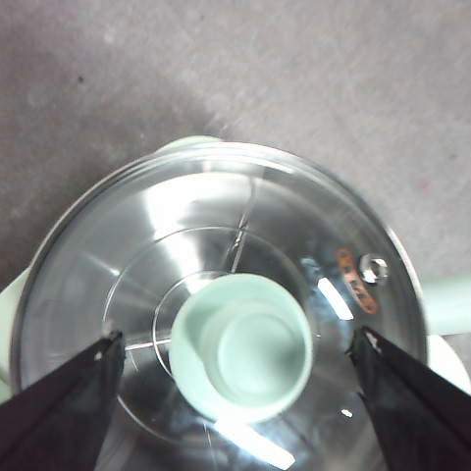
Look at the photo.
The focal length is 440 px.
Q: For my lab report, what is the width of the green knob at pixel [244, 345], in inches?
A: ~1.9 in.
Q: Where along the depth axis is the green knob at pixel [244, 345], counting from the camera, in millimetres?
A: ~128 mm.
